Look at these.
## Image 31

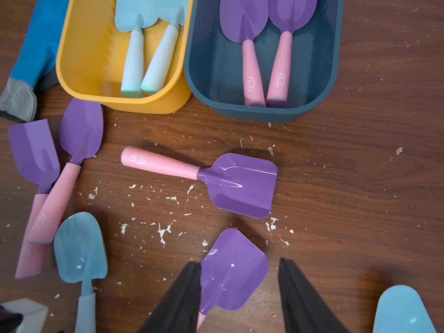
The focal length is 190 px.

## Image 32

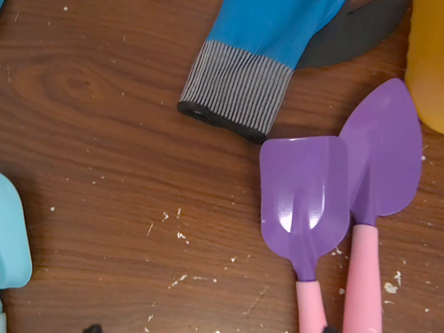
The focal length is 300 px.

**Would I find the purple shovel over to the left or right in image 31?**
left

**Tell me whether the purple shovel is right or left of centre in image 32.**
right

